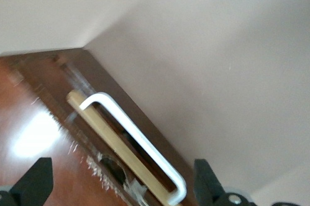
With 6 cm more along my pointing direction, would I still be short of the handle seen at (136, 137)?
Yes

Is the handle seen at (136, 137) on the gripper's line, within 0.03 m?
Yes

